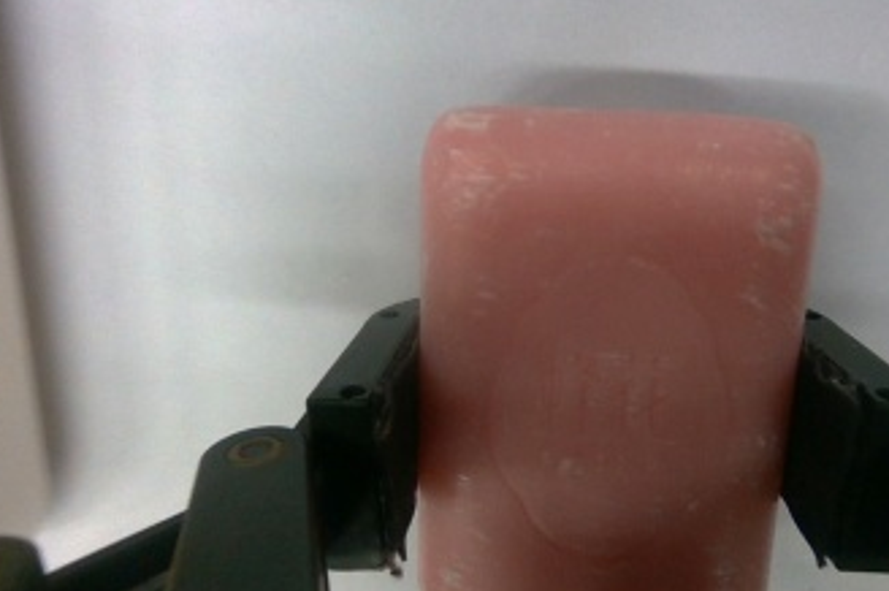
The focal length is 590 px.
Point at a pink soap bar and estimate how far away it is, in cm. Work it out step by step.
Position in the image: (619, 220)
Opposite edges: (421, 368), (792, 381)
Size in the image = √((792 - 421)² + (381 - 368)²) = 371 px
True size ≈ 4.4 cm
Distance = focal length · true size / size in the image = 590 · 4.4 / 371 = 7.0 cm
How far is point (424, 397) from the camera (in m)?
0.07
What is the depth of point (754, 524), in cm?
7.4
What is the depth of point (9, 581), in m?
0.05
